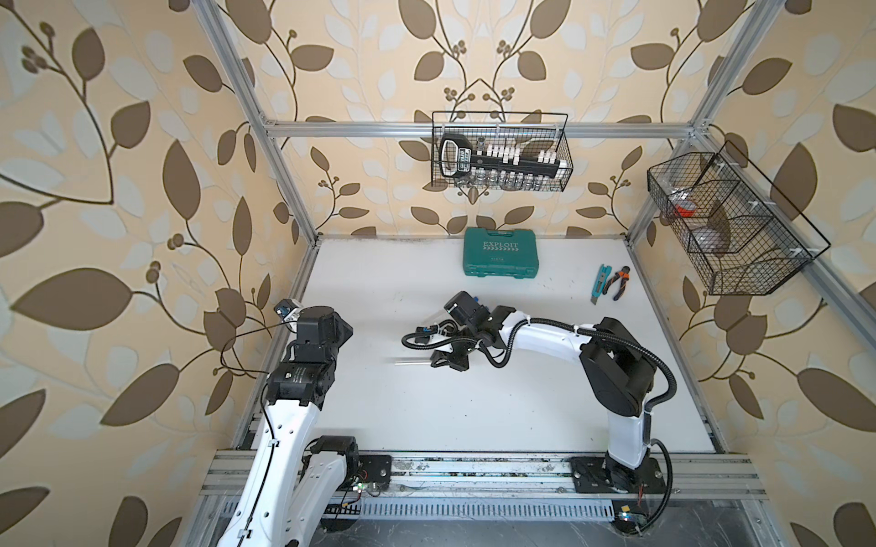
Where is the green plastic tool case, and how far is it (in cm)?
(513, 252), 112.5 cm
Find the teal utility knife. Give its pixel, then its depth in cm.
(600, 280), 109.5 cm
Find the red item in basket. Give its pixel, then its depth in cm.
(686, 208), 82.1 cm
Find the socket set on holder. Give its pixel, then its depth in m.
(456, 152), 0.847 m
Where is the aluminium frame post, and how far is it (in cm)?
(696, 129), 91.0 cm
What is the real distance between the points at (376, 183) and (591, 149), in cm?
66.8
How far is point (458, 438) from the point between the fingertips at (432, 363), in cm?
18.5
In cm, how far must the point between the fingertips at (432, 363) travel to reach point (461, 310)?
21.2
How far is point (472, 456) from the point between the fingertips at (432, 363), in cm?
23.2
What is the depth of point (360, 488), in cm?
72.8
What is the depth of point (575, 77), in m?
0.84
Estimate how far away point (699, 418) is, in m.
0.84
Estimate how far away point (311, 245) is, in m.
1.26
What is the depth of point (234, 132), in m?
0.85
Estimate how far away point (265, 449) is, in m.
0.45
